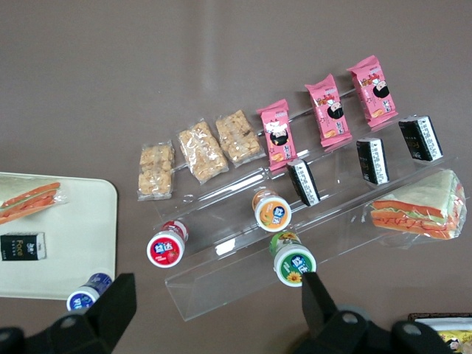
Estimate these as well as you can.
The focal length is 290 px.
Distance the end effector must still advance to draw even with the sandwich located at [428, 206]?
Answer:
~215 mm
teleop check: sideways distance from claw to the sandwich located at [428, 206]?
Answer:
257 mm to the right
